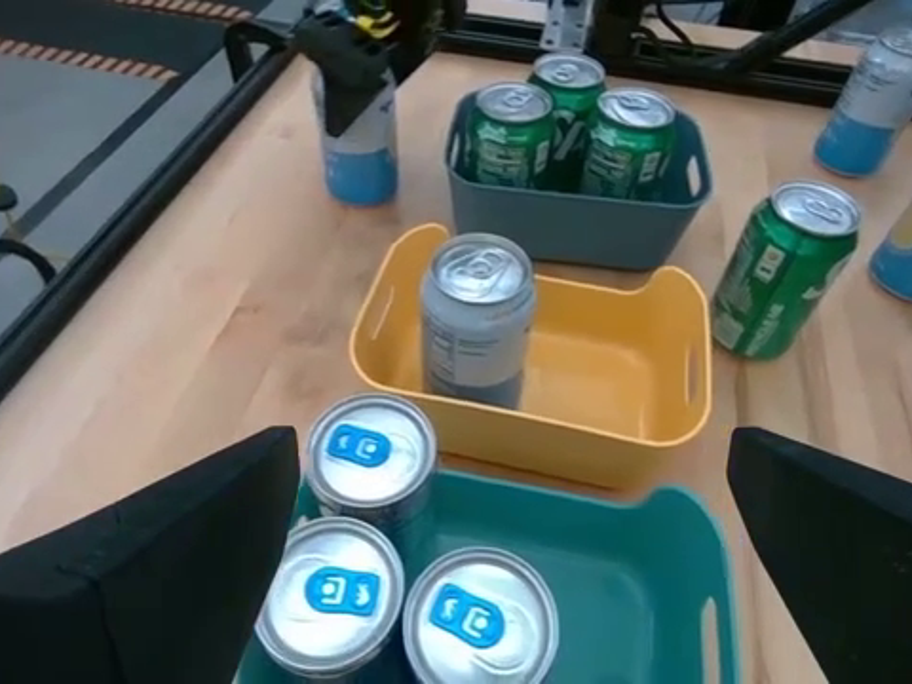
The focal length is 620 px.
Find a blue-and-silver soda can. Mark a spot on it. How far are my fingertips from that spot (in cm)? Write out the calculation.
Where the fingertips would meet: at (527, 455), depth ≈ 11.0 cm
Blue-and-silver soda can: at (897, 69), depth ≈ 54.1 cm
Ahead = object depth - fingertip depth = 54.1 - 11.0 = 43.1 cm
Right of the fingertips ≈ 36.9 cm
Down from the fingertips ≈ -26.7 cm
Distance = sqrt(ahead^2 + right^2 + down^2) = sqrt(43.1^2 + 36.9^2 + (-26.7)^2) = 62.7 cm
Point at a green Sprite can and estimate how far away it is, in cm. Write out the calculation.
Location: (569, 75)
Edges: (568, 54), (568, 190)
Apparent size = 190 - 54 = 136 px
Real size ≈ 10.8 cm
Depth = focal length * real size / apparent size = 620 * 10.8 / 136 = 49.2 cm
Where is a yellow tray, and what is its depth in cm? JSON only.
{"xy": [614, 401], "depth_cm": 42.9}
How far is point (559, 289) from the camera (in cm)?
43.6
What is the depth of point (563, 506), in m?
0.337
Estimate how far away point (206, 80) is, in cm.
251.5
